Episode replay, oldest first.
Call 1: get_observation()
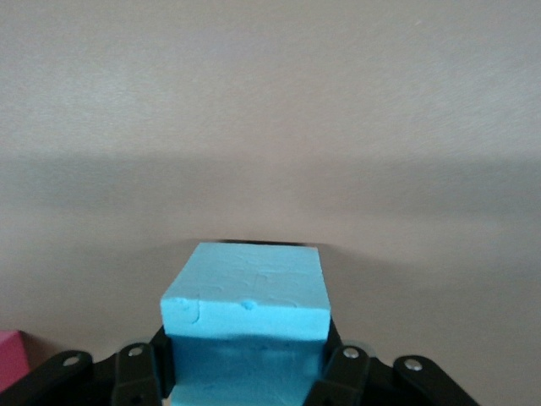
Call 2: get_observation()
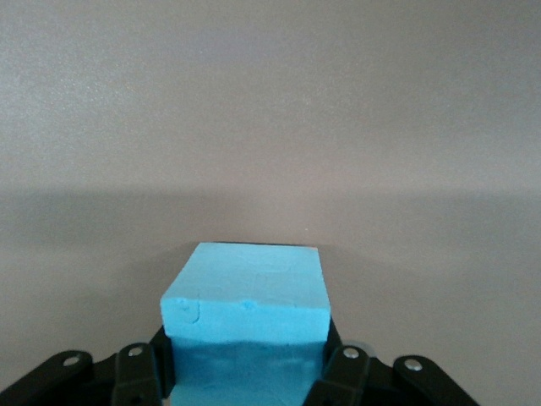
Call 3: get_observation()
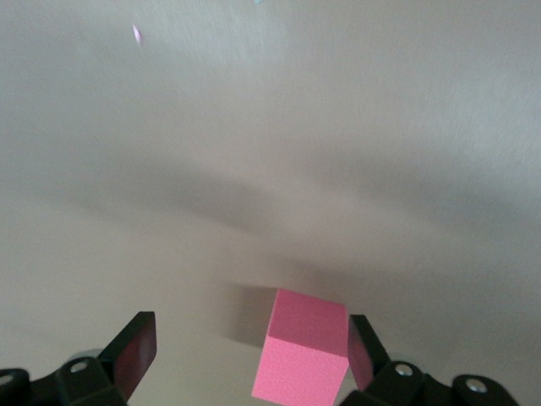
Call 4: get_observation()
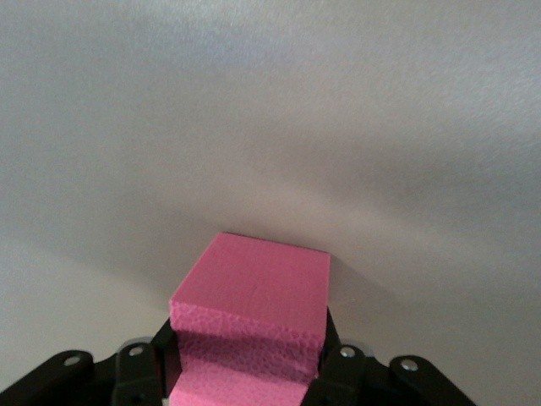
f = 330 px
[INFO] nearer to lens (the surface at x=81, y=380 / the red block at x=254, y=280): surface at x=81, y=380
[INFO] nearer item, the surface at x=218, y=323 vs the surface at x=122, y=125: surface at x=218, y=323
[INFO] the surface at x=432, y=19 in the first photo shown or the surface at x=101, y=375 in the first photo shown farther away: surface at x=432, y=19 in the first photo shown
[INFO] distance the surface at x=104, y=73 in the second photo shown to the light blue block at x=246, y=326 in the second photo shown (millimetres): 137
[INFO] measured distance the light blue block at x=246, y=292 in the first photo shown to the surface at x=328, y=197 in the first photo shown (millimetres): 77
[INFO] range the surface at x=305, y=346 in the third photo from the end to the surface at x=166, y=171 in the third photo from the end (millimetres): 109
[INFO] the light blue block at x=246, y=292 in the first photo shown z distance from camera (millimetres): 120
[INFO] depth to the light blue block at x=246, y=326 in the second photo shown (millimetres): 112
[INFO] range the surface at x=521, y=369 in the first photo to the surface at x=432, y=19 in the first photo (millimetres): 197
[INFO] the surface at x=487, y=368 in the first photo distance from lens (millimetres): 188
